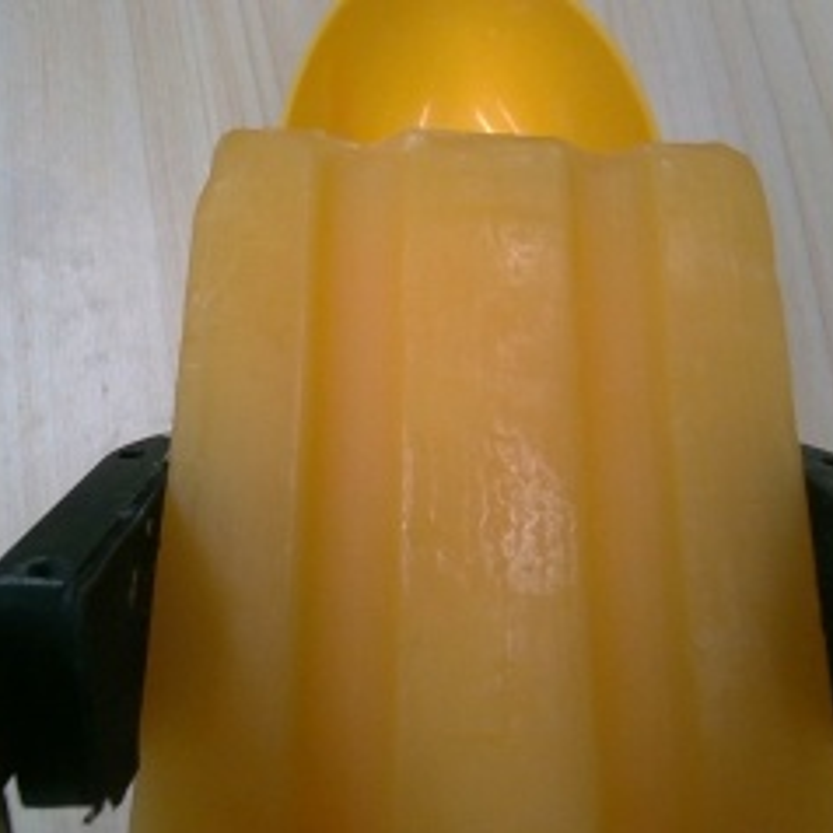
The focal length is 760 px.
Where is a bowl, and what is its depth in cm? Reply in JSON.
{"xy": [470, 68], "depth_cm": 15.6}
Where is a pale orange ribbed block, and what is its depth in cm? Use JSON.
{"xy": [477, 509], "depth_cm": 7.5}
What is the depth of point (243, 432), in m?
0.077
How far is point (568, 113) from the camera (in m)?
0.154
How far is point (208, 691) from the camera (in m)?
0.072
